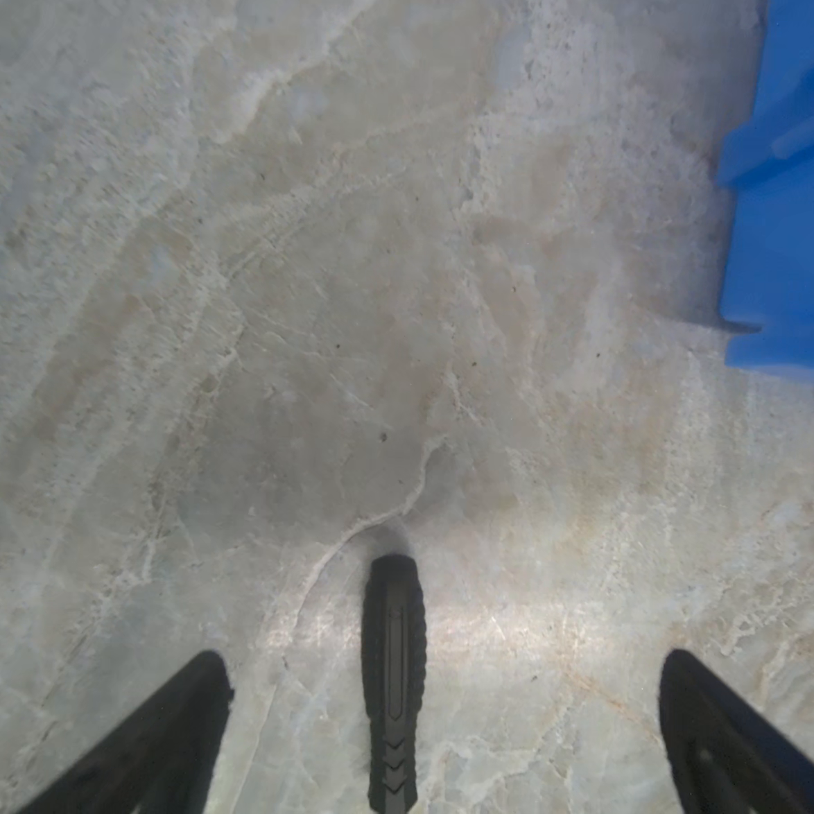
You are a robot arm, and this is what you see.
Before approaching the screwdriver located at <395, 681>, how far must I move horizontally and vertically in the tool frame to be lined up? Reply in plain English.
Go 1.4 centimetres left and 4.4 centimetres down.
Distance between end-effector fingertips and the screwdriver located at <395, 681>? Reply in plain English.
5.4 centimetres.
